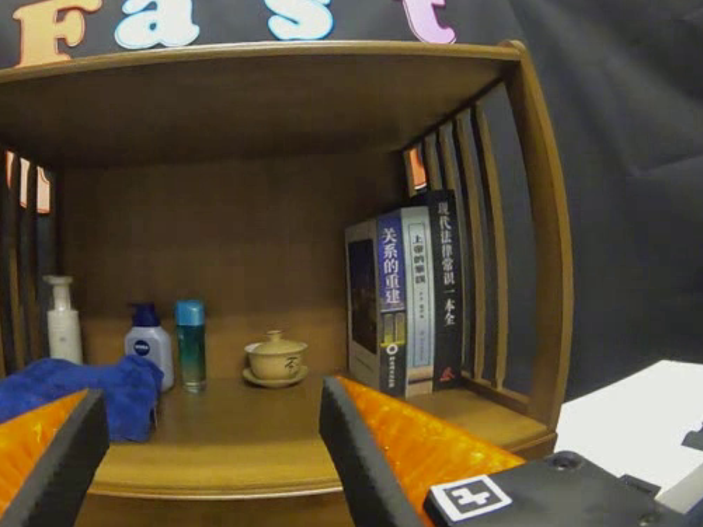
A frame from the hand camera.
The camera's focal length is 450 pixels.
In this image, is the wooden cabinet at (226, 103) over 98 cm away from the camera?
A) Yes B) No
B) No
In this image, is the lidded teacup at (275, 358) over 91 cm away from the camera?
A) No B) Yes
A) No
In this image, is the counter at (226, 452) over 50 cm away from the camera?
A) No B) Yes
A) No
